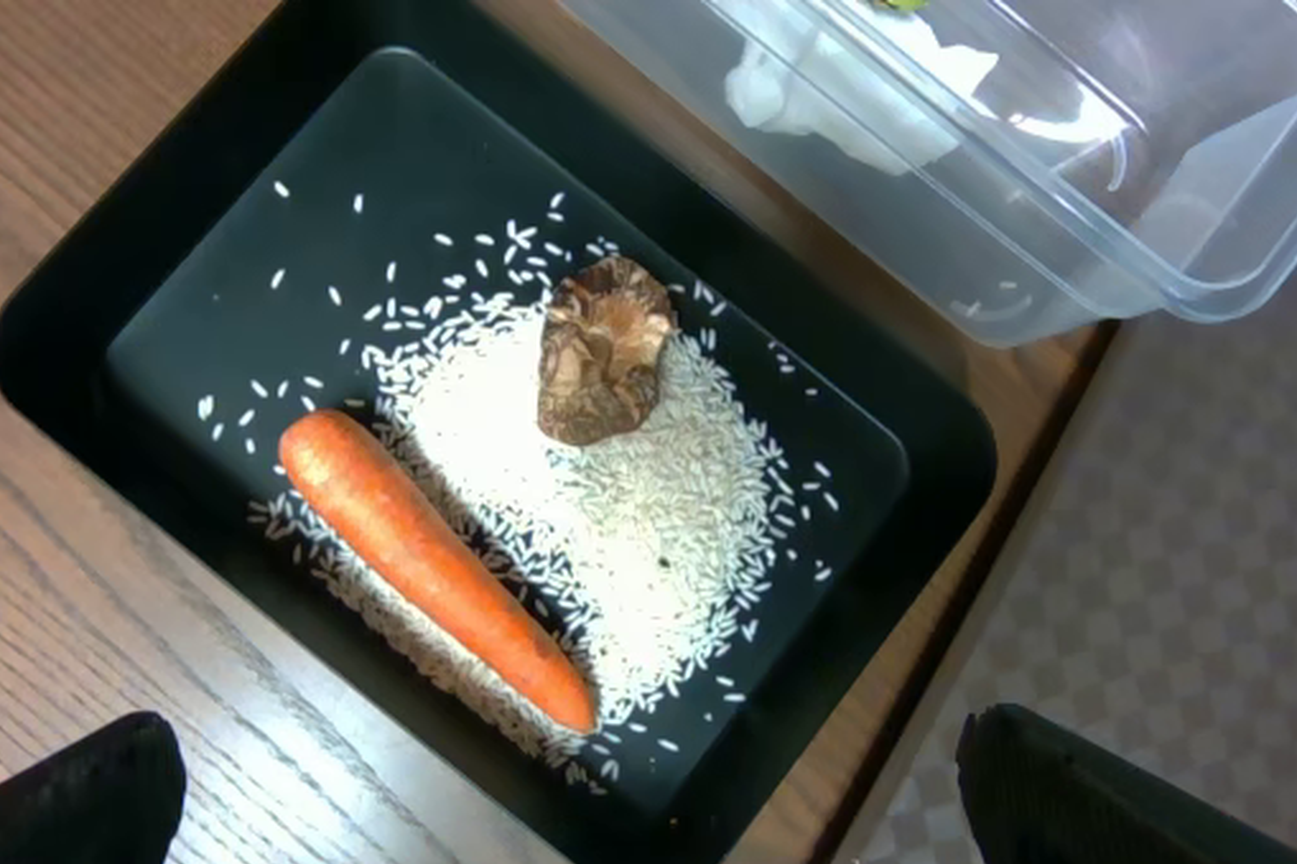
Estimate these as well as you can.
Want the black tray at x=383, y=100 closer to the image centre? Push it from which side, right or left?
left
In a list sorted by decreasing x-coordinate, would an object exactly at the image centre come before or after the black tray at x=383, y=100?
before
Is the carrot's pixel x-coordinate less than half the image width?
yes
Suppose the carrot and a cup placed at the exact middle of the image trade positions. Which way does the cup travel, left or right?
left
